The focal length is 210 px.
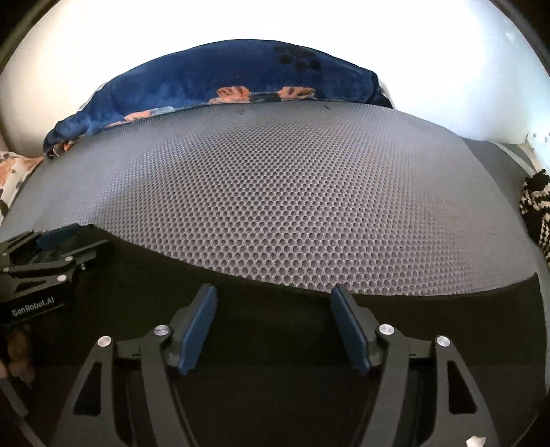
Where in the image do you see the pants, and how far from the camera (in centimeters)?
(155, 275), 13.4 centimeters

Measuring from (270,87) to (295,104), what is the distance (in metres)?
0.050

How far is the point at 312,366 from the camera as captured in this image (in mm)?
101

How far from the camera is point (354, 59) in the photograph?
0.284m

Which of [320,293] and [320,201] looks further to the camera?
[320,201]

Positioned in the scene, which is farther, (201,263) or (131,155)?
(131,155)

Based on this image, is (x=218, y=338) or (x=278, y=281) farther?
(x=278, y=281)

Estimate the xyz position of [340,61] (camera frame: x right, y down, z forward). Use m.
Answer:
(0.116, -0.297, 0.263)

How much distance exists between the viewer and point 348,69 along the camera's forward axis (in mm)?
262

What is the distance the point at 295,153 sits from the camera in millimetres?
218

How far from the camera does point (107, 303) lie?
11.8cm

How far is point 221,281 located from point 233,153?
0.496 feet

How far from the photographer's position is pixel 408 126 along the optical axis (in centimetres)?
28.5

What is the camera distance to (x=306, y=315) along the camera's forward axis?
0.117 meters

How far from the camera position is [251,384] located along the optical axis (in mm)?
96

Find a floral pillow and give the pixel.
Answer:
[14,172]

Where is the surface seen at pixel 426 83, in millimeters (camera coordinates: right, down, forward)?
(336, -326, 283)

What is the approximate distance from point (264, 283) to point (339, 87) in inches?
13.11

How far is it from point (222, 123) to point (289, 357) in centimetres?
29.1
